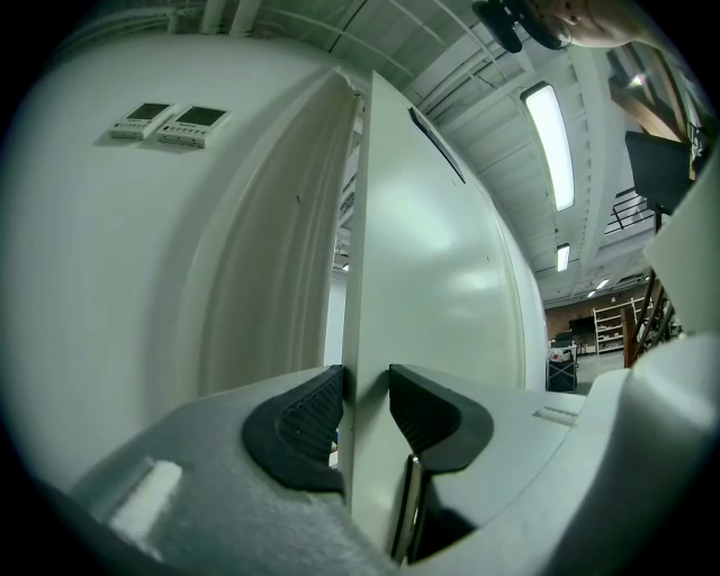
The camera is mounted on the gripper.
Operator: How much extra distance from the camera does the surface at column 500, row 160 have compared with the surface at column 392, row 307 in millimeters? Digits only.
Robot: 809
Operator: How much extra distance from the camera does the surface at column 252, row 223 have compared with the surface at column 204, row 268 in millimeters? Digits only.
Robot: 30
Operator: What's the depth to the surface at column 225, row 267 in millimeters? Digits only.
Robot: 120
